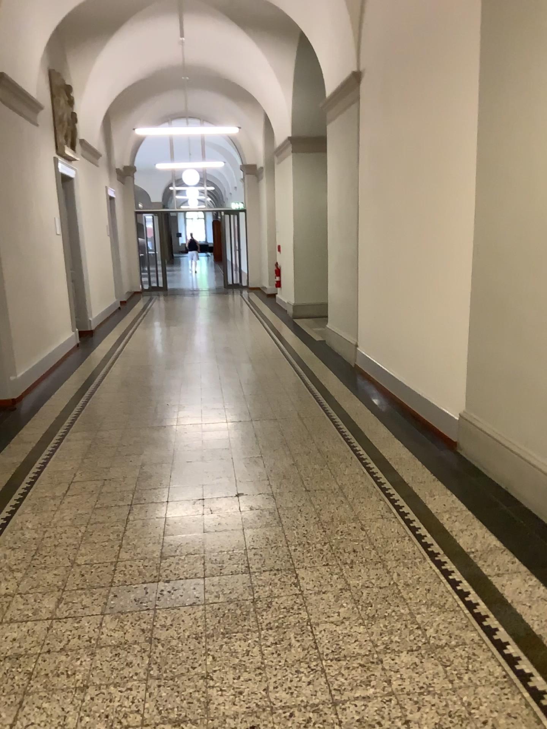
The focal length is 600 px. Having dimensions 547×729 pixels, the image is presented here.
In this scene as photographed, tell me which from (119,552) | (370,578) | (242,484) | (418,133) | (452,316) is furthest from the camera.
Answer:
(418,133)

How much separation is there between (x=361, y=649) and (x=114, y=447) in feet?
8.57

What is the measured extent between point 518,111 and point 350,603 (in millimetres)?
2563

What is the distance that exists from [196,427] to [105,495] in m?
1.29

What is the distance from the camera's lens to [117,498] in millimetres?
3455

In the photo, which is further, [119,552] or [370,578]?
[119,552]

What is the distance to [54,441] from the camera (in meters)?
4.43

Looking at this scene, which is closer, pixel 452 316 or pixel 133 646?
pixel 133 646

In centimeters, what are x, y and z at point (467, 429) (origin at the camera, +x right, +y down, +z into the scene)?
(126, 44, 395)

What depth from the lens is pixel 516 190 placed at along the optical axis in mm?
3225

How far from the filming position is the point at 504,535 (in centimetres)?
294

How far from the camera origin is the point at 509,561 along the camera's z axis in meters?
2.71

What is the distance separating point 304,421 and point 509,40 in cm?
288

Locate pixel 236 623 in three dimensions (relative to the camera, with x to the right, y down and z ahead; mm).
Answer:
(-147, 1008, 2332)

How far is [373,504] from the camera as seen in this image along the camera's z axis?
332 centimetres

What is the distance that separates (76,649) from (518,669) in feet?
5.11

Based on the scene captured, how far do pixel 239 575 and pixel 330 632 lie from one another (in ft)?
1.79

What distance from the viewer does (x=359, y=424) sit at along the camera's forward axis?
472 centimetres

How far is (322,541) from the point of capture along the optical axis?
2932 millimetres

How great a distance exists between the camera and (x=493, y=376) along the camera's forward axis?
144 inches

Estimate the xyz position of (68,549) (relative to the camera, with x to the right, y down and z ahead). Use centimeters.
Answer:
(-99, 90, 291)

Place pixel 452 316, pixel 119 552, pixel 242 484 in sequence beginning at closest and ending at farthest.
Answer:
pixel 119 552
pixel 242 484
pixel 452 316
